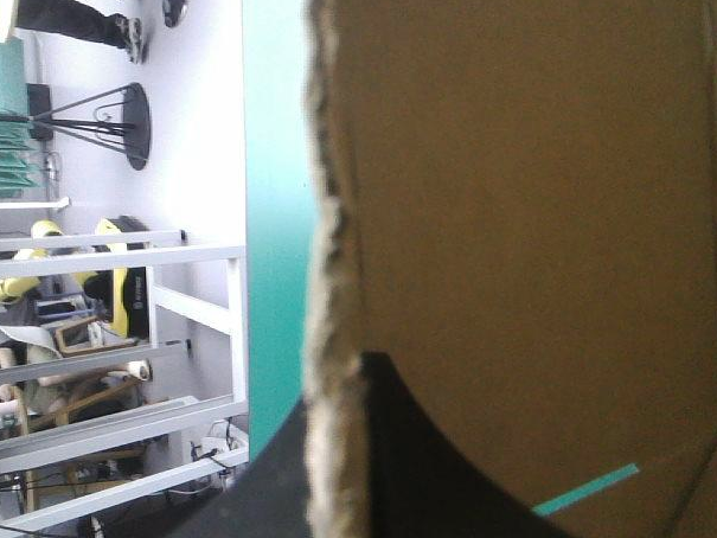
I want to know how far the spot at (317, 423) is from the camera. (Unit: millimetres)
89 mm

Using depth, how far is the spot at (1, 179) from the spot at (296, 261), in millimetres?
2001 mm

Distance, the spot at (317, 423) to the spot at (130, 155), in millimetres?
2286 mm

Would you say the spot at (130, 155) sits under 5000 mm away from the camera? (yes/no)
yes

Work out how far the spot at (269, 476) is from the camera's viewpoint. (Unit: millimetres)
76 mm

How far is the spot at (296, 261) from me, looking through this camera, in millimetres?
502 mm

What distance is the spot at (299, 452) from the camera at, in millimetres?
82 mm

I'd like the distance from the camera to the spot at (72, 189). (Unit: millimetres)
2728 mm

